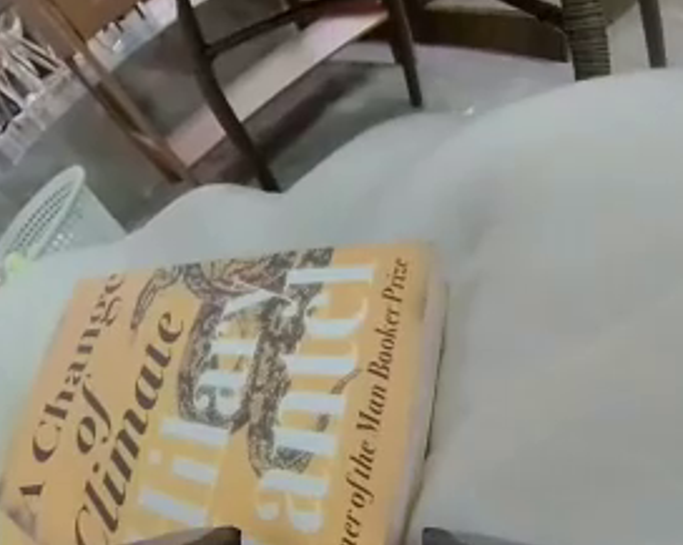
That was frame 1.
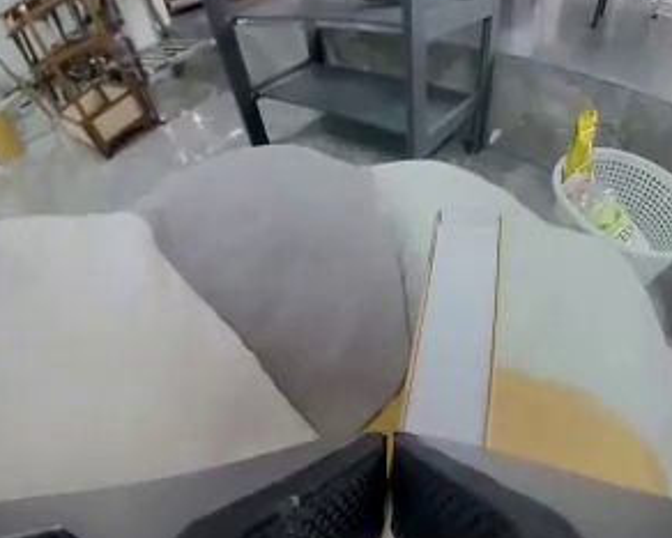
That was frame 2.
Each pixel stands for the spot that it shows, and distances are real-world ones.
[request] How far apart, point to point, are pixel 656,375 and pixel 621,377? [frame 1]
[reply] 11 mm
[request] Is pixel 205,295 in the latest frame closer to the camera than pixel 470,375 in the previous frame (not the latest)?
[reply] No
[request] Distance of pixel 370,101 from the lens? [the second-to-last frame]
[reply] 871 mm
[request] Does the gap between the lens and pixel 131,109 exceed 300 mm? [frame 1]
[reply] Yes
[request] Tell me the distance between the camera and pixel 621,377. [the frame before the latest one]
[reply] 105 mm
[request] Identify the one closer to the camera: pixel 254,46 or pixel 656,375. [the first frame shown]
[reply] Pixel 656,375
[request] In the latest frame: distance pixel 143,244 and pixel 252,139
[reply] 1069 mm
